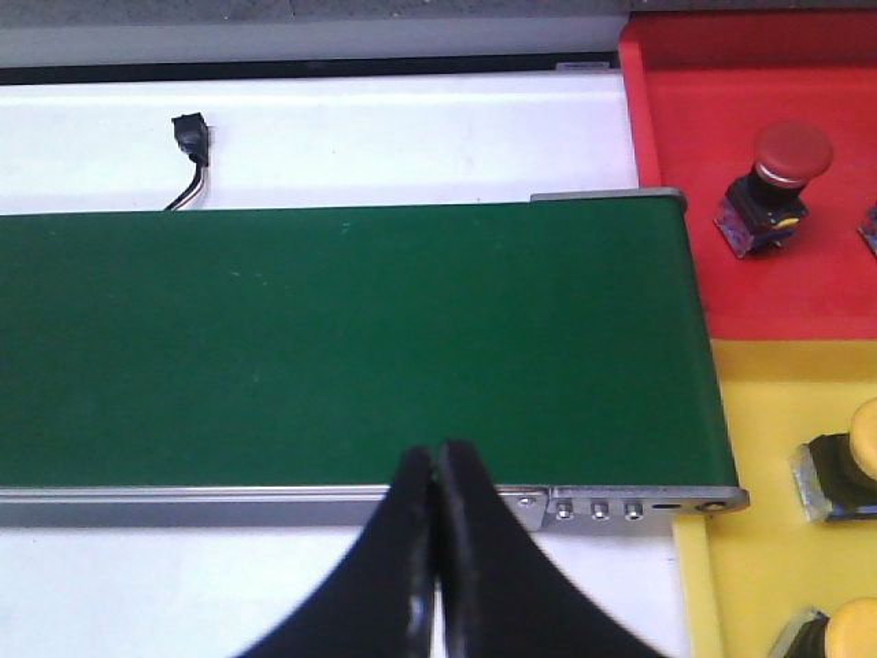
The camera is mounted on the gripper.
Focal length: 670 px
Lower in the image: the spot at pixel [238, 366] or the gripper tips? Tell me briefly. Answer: The gripper tips are lower in the image.
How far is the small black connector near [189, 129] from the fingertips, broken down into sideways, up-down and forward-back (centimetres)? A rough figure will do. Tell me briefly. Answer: Go 17 cm left, 3 cm up and 38 cm forward.
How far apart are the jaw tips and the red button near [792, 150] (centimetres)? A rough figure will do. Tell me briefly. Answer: That's about 31 cm.
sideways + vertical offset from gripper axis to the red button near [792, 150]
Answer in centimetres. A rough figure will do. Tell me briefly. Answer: Go 18 cm right and 3 cm up.
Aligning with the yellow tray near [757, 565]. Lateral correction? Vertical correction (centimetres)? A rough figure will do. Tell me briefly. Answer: 15 cm right and 15 cm down, roughly.
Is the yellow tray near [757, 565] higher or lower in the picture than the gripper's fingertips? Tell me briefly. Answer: In the picture, the yellow tray near [757, 565] appears lower than the gripper's fingertips.
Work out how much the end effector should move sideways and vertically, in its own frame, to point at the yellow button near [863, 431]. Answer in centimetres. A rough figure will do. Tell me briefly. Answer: Go 17 cm right and 7 cm down.
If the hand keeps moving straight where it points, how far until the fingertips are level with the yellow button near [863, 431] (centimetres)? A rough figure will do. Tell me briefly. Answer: About 14 cm, forward only.
